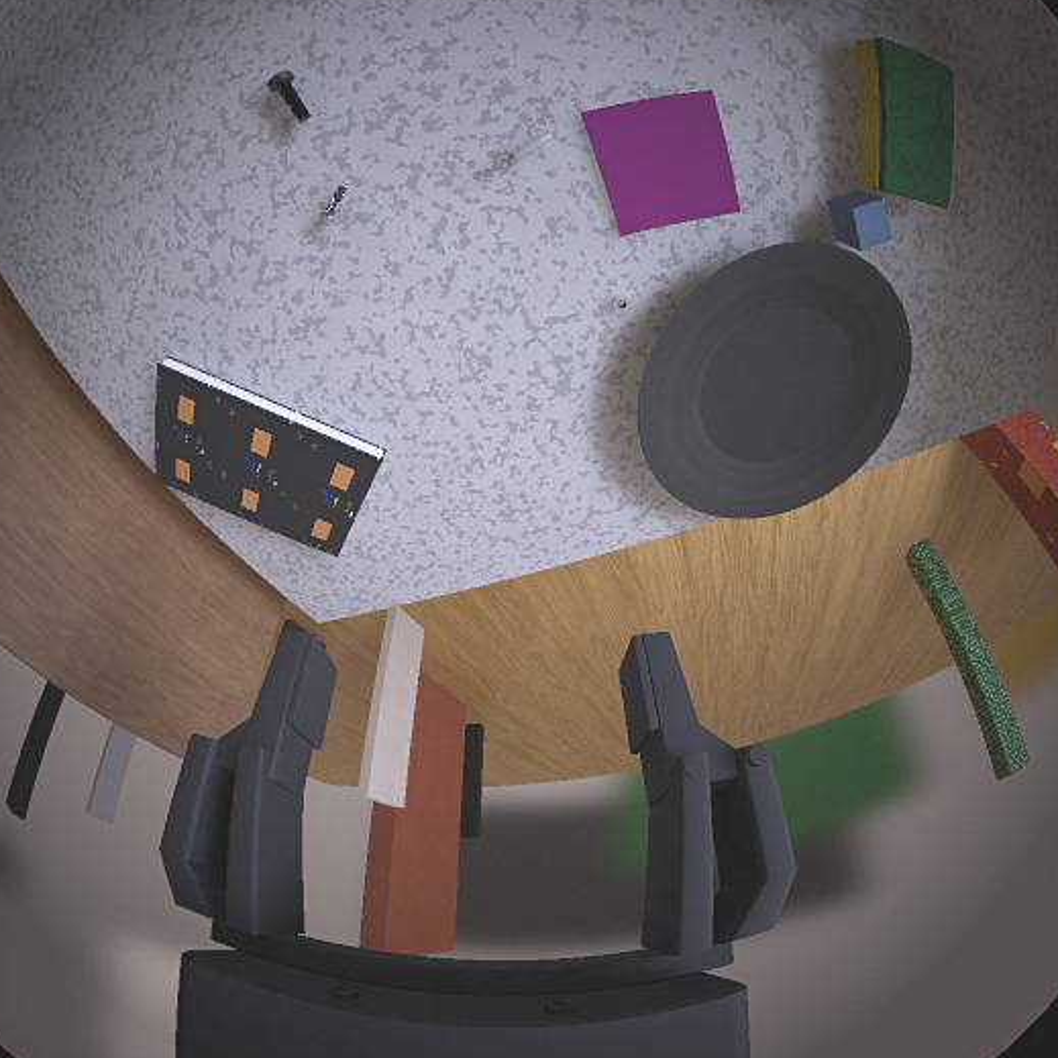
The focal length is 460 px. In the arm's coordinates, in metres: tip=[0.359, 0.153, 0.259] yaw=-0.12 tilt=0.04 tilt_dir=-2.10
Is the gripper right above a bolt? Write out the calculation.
Bolt: at (333, 206)
Where the gripper would land: (496, 323)
Offset right in the image: about -0.091 m
Offset up in the image: about 0.084 m
Image right, in the arm's axes = (cos(yaw), sin(yaw)) = (cos(-0.12), sin(-0.12)) = (0.993, -0.120)
Image up, in the arm's axes = (-sin(yaw), cos(yaw)) = (0.120, 0.993)
Move = offset right * image right + offset up * image up = -0.091 * (0.993, -0.120) + 0.084 * (0.120, 0.993) = (-0.080, 0.094) m
Target = tip + move = (0.359, 0.153) + (-0.080, 0.094) = (0.279, 0.247) m
Distance to move = sqrt((-0.080)^2 + 0.094^2) = 0.123 m
Lined up (within 0.02 m)? 0.123 >= 0.02, so no
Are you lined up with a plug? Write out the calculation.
Plug: at (522, 151)
Where the gripper would land: (496, 323)
Offset right in the image: about 0.015 m
Offset up in the image: about 0.107 m
Image right, in the arm's axes = (cos(yaw), sin(yaw)) = (cos(-0.12), sin(-0.12)) = (0.993, -0.120)
Image up, in the arm's axes = (-sin(yaw), cos(yaw)) = (0.120, 0.993)
Move = offset right * image right + offset up * image up = 0.015 * (0.993, -0.120) + 0.107 * (0.120, 0.993) = (0.028, 0.104) m
Target = tip + move = (0.359, 0.153) + (0.028, 0.104) = (0.387, 0.257) m
Distance to move = sqrt(0.028^2 + 0.104^2) = 0.108 m
Lined up (within 0.02 m)? 0.108 >= 0.02, so no
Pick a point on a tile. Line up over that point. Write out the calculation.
Tile: at (663, 160)
Where the gripper would land: (496, 323)
Offset right in the image: about 0.092 m
Offset up in the image: about 0.108 m
Image right, in the arm's axes = (cos(yaw), sin(yaw)) = (cos(-0.12), sin(-0.12)) = (0.993, -0.120)
Image up, in the arm's axes = (-sin(yaw), cos(yaw)) = (0.120, 0.993)
Move = offset right * image right + offset up * image up = 0.092 * (0.993, -0.120) + 0.108 * (0.120, 0.993) = (0.104, 0.096) m
Target = tip + move = (0.359, 0.153) + (0.104, 0.096) = (0.463, 0.249) m
Distance to move = sqrt(0.104^2 + 0.096^2) = 0.142 m
Already lined up (within 0.02 m)? 0.142 >= 0.02, so no
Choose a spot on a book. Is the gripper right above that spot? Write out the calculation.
Book: at (259, 457)
Where the gripper would land: (496, 323)
Offset right in the image: about -0.189 m
Offset up in the image: about -0.091 m
Image right, in the arm's axes = (cos(yaw), sin(yaw)) = (cos(-0.12), sin(-0.12)) = (0.993, -0.120)
Image up, in the arm's axes = (-sin(yaw), cos(yaw)) = (0.120, 0.993)
Move = offset right * image right + offset up * image up = -0.189 * (0.993, -0.120) + (-0.091) * (0.120, 0.993) = (-0.199, -0.068) m
Target = tip + move = (0.359, 0.153) + (-0.199, -0.068) = (0.160, 0.085) m
Distance to move = sqrt((-0.199)^2 + (-0.068)^2) = 0.210 m
Lined up (within 0.02 m)? 0.210 >= 0.02, so no
